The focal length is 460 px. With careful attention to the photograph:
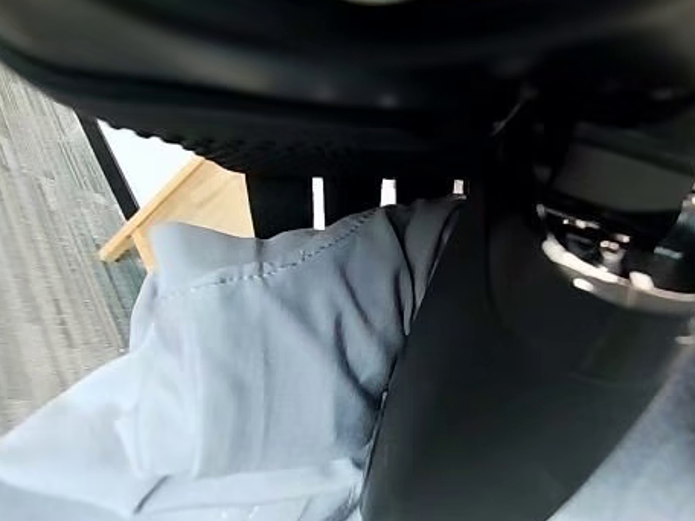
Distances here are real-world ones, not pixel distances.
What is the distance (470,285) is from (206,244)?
6.1 cm

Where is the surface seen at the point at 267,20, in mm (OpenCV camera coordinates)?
(-9, -26, 53)

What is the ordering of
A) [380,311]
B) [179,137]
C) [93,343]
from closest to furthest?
[179,137] < [380,311] < [93,343]

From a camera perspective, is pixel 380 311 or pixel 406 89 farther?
pixel 380 311

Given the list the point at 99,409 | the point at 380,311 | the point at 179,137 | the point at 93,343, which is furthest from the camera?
the point at 93,343

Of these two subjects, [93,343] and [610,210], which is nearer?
[610,210]

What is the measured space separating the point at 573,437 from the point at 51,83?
91mm

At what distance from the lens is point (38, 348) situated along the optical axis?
80.5cm

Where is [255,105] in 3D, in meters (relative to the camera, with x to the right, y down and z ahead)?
(-0.012, -0.020, 0.063)

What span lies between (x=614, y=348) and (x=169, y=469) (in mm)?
98

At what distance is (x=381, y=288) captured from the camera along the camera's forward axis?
0.094 metres

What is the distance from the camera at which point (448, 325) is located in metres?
0.076

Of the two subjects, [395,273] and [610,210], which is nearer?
[610,210]

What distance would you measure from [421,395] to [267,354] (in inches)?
1.30

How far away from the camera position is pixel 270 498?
11.1cm

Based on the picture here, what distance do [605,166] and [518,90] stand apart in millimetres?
19

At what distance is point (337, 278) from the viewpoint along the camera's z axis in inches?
3.81

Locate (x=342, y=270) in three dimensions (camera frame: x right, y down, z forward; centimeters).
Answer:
(-0.1, 0.2, 9.7)

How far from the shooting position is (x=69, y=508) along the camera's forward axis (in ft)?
0.440

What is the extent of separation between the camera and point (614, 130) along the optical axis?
6.5cm

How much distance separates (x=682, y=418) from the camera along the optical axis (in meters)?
0.078

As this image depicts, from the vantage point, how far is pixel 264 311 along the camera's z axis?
0.096 meters

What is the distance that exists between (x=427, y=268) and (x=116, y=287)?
1.030m
